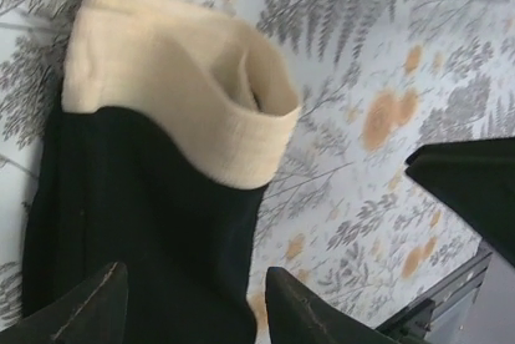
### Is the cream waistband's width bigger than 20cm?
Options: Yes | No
No

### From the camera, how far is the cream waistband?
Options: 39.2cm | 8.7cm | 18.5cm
18.5cm

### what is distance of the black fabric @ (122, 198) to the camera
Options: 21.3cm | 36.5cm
21.3cm

